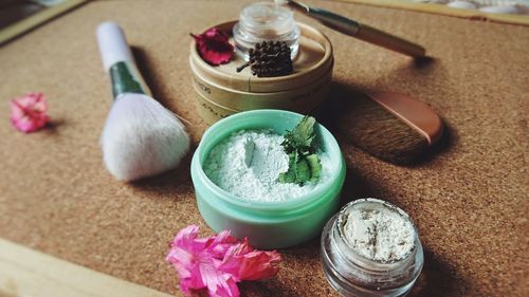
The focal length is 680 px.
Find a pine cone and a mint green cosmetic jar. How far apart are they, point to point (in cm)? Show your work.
Pine cone: at (269, 59), depth: about 41.3 cm
Mint green cosmetic jar: at (267, 214), depth: about 35.9 cm
Difference in the image plane: about 8.8 cm
Depth difference = 41.3 - 35.9 = 5.4 cm
Straight-line distance = sqrt(difference in the image plane^2 + depth difference^2) = sqrt(8.8^2 + 5.4^2) = 10.3 cm
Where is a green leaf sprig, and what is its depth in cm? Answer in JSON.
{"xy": [302, 153], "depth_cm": 39.2}
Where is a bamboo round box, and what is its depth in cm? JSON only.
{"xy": [263, 90], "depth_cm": 41.1}
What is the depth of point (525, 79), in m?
0.490
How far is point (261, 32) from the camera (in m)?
0.437
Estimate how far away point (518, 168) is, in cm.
41.7
